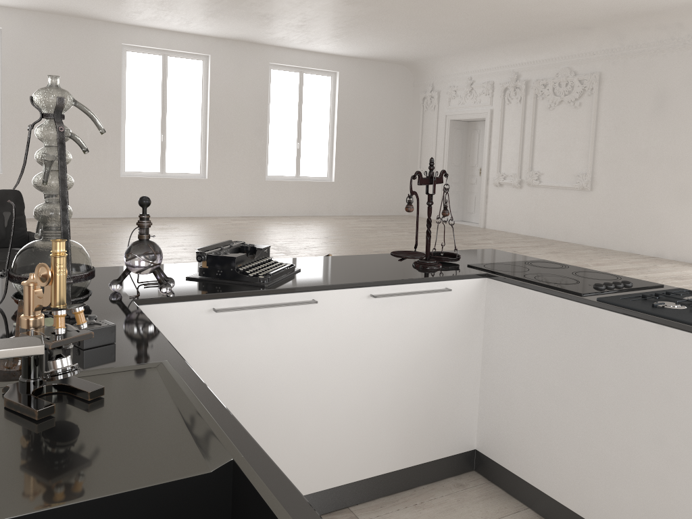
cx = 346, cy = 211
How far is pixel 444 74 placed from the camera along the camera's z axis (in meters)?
14.3

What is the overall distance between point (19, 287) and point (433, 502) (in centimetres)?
173

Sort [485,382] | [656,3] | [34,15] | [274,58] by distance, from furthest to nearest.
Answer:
1. [274,58]
2. [34,15]
3. [656,3]
4. [485,382]

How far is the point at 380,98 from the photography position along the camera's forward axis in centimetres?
1488

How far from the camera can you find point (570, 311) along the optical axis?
2.19 meters

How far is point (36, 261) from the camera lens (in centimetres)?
162

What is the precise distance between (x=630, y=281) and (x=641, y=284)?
0.07 metres

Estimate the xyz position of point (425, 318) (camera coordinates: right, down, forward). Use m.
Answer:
(0.32, 0.43, 2.41)

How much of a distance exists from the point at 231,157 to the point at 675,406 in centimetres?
1194

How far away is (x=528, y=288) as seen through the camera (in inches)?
93.6

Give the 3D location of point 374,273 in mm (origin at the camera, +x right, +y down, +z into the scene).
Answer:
(114, 251, 2435)

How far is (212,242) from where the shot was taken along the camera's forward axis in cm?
912

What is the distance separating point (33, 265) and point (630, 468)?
1.96m

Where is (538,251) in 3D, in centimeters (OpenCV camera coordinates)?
(317, 65, 984)

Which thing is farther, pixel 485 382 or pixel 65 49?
pixel 65 49

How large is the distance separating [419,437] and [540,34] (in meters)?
10.1

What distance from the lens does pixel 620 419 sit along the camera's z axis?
201 centimetres

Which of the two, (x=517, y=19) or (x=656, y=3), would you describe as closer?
(x=656, y=3)

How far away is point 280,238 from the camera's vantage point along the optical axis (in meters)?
9.92

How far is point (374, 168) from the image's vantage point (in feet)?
49.2

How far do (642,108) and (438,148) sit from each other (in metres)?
5.34

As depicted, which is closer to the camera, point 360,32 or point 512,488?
point 512,488

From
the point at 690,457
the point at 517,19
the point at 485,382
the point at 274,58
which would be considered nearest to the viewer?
the point at 690,457
